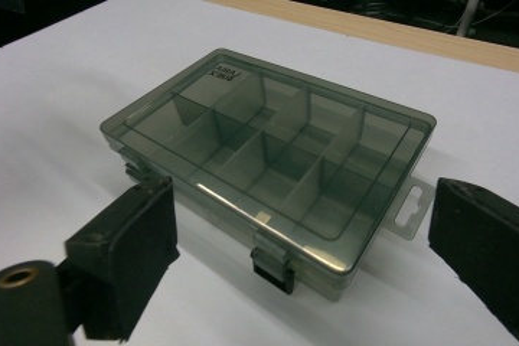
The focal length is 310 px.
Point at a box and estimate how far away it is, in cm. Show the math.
Pixel: (287, 152)
Edges: (107, 121), (418, 223)
Apparent size = sqrt((418 - 107)^2 + (223 - 121)^2) = 327 px
True size ≈ 21.8 cm
Distance from the camera = focal length * true size / apparent size = 310 * 21.8 / 327 = 20.7 cm
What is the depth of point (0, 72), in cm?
38.7
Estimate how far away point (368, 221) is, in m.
0.160
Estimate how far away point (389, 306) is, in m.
0.177
